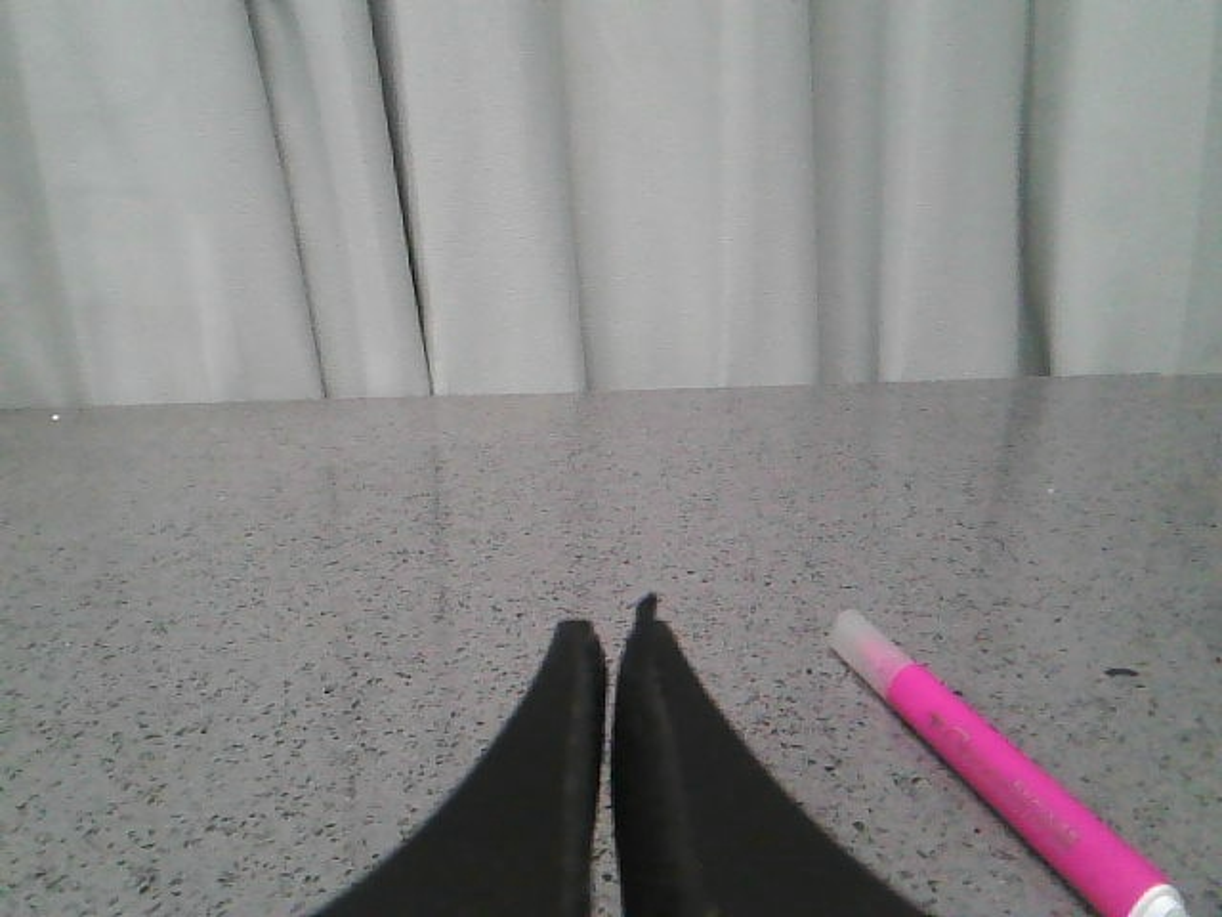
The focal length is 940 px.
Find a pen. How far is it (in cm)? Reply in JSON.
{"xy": [1110, 874], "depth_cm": 21.2}
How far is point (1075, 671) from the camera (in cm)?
30.6
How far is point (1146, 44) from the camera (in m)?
0.562
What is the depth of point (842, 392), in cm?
60.4
